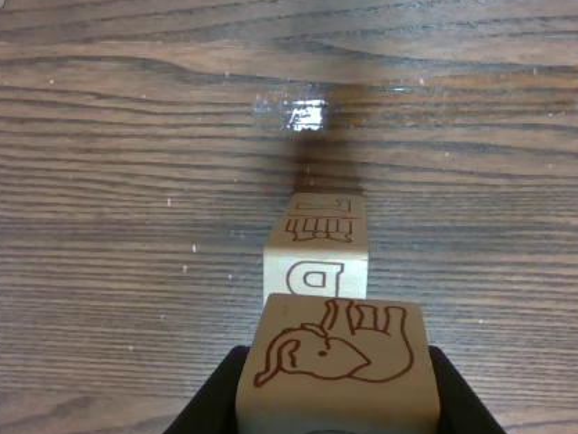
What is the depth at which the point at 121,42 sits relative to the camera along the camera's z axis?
17.8 centimetres

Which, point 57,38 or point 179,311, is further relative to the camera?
point 179,311

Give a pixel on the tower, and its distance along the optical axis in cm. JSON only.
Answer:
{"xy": [316, 272], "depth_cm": 12.8}

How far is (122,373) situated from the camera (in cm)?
22.4

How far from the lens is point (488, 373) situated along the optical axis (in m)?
0.200

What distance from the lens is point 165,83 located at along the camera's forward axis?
7.09 inches

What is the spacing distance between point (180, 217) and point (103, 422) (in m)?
0.121

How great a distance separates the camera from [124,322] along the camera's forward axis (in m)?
0.215

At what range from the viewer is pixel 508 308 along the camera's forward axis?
0.621 feet

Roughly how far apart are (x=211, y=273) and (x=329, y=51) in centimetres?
10.6

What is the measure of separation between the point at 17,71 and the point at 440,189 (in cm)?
17.5

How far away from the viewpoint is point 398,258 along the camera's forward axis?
0.620 feet

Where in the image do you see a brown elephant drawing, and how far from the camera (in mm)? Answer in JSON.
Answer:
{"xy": [337, 352], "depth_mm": 80}

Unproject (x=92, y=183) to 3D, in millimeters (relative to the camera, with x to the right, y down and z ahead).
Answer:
(-83, -14, 197)

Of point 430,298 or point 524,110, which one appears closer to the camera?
point 524,110

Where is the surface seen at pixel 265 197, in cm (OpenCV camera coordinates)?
(-0.9, -0.8, 18.9)

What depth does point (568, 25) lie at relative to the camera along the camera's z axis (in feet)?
0.506

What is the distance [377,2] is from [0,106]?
0.512ft

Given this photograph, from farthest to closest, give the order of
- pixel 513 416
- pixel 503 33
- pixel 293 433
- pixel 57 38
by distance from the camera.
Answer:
1. pixel 513 416
2. pixel 57 38
3. pixel 503 33
4. pixel 293 433
